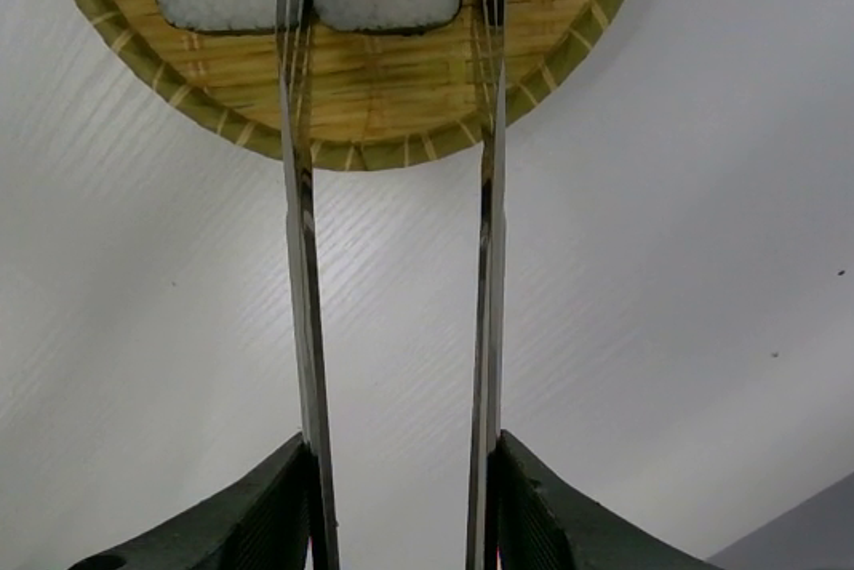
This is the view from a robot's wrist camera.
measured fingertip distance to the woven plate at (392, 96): 12 cm
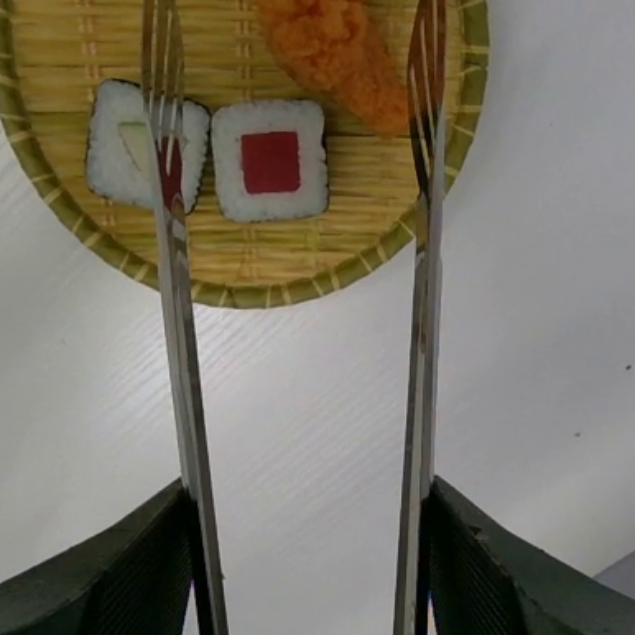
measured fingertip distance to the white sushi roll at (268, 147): 14 cm
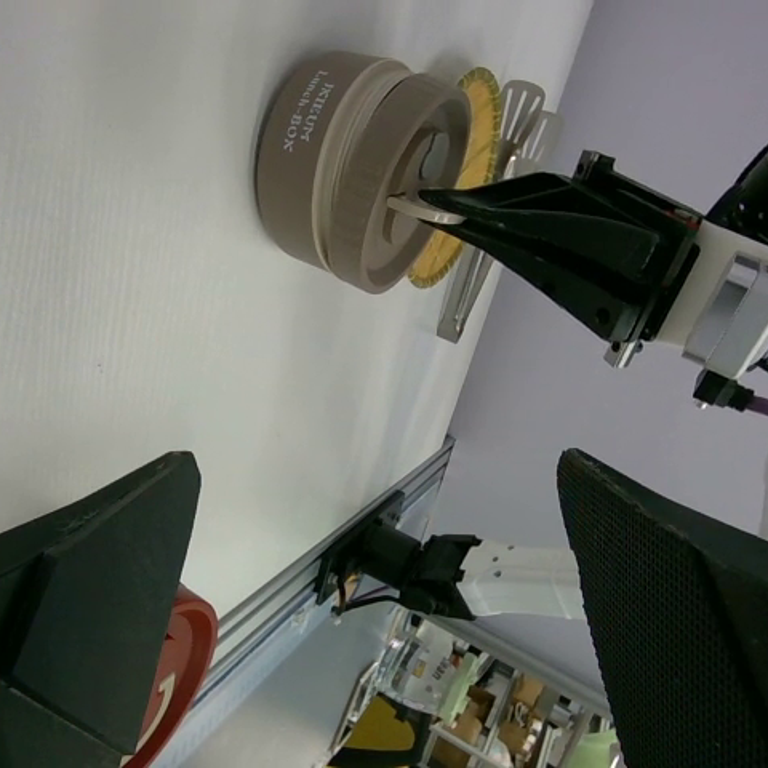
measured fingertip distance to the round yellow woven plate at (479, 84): 43 cm
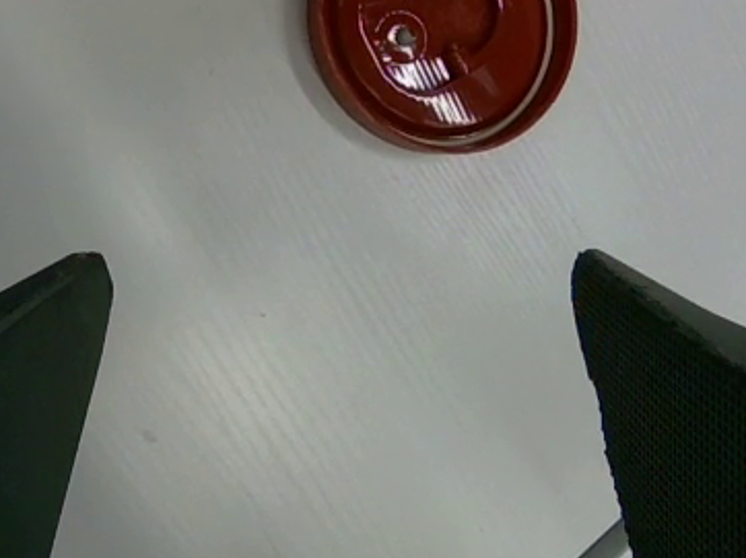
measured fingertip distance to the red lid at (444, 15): 22 cm
